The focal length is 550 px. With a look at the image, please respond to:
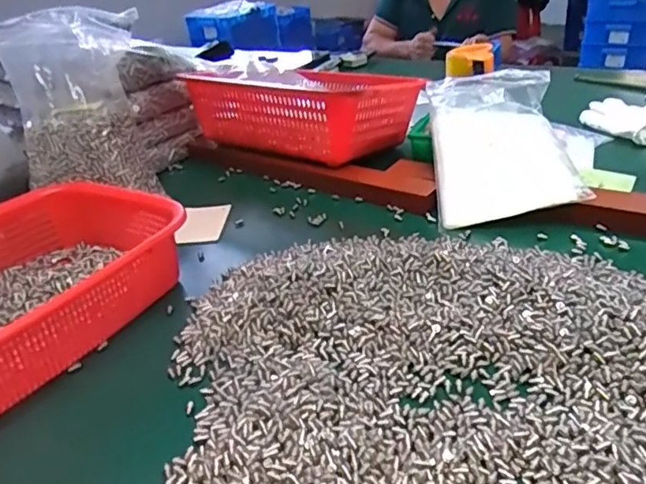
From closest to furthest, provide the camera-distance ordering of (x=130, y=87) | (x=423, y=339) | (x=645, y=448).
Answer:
(x=645, y=448), (x=423, y=339), (x=130, y=87)

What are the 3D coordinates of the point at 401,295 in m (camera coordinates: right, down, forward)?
(0.068, 0.047, 0.478)

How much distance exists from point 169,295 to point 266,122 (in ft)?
0.976

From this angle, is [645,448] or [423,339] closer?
[645,448]

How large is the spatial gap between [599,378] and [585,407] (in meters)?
0.026

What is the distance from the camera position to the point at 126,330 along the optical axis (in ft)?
1.609

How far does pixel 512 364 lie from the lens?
397mm

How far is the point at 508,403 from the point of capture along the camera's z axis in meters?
0.369

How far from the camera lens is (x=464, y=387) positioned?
15.23 inches

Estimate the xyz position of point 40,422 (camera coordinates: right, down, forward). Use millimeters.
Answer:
(-210, 134, 423)

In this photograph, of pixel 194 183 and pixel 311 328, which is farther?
pixel 194 183

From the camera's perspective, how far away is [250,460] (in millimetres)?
345

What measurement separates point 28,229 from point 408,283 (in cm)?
39.7

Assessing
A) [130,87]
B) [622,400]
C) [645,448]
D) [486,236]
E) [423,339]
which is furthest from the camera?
[130,87]

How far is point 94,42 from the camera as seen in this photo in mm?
724

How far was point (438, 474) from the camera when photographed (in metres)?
0.322

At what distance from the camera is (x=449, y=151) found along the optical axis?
634 millimetres

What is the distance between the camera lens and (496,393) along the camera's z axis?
0.378 m

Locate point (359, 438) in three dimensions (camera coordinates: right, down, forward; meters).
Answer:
(0.023, 0.125, 0.352)

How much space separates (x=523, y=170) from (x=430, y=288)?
0.195 metres

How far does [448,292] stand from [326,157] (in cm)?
29.3

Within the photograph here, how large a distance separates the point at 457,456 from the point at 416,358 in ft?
0.306
